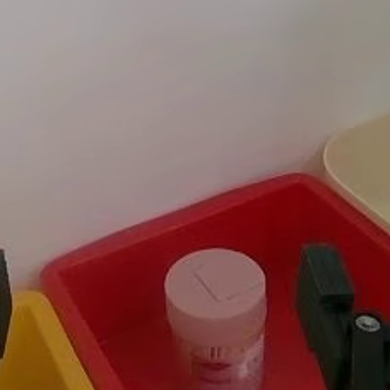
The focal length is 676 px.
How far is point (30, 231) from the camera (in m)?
0.360
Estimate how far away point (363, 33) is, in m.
0.410
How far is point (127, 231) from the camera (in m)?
0.395
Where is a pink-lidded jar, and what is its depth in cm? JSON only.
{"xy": [216, 322], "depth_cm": 32.2}
